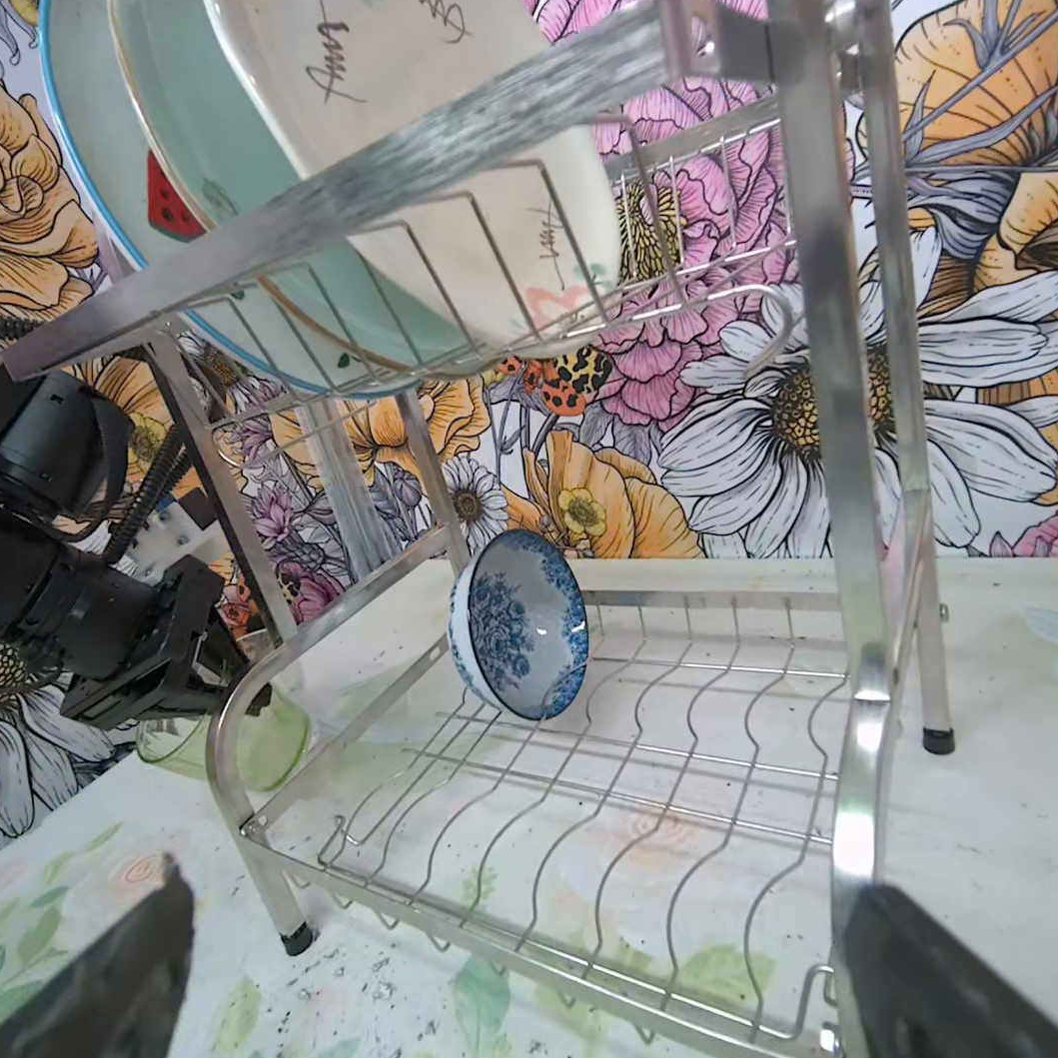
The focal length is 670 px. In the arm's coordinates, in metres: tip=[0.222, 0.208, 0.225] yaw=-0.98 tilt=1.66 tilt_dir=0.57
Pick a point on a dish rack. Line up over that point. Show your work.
Dish rack: at (635, 844)
Spot straight below the gripper: below the image
Gap right in the image ≈ 0.009 m
Gap up in the image ≈ 0.231 m
Image right, in the arm's axes = (cos(yaw), sin(yaw)) = (cos(-0.98), sin(-0.98)) = (0.557, -0.830)
Image up, in the arm's axes = (-sin(yaw), cos(yaw)) = (0.830, 0.557)
Move = gap right × image right + gap up × image up = 0.009 × (0.557, -0.830) + 0.231 × (0.830, 0.557) = (0.197, 0.121) m
New position = tip + move = (0.222, 0.208) + (0.197, 0.121) = (0.419, 0.329) m
Length of the move = √(0.197² + 0.121²) = 0.231 m
Lined up before the move (within 0.02 m)? 0.231 ≥ 0.02, so no
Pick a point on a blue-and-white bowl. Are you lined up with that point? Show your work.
Blue-and-white bowl: at (516, 619)
Spot straight below the gripper: below the image
Gap right in the image ≈ -0.040 m
Gap up in the image ≈ 0.368 m
Image right, in the arm's axes = (cos(yaw), sin(yaw)) = (cos(-0.98), sin(-0.98)) = (0.557, -0.830)
Image up, in the arm's axes = (-sin(yaw), cos(yaw)) = (0.830, 0.557)
Move = gap right × image right + gap up × image up = -0.040 × (0.557, -0.830) + 0.368 × (0.830, 0.557) = (0.283, 0.238) m
New position = tip + move = (0.222, 0.208) + (0.283, 0.238) = (0.505, 0.446) m
Length of the move = √(0.283² + 0.238²) = 0.370 m
Lined up (within 0.02 m)? 0.370 ≥ 0.02, so no
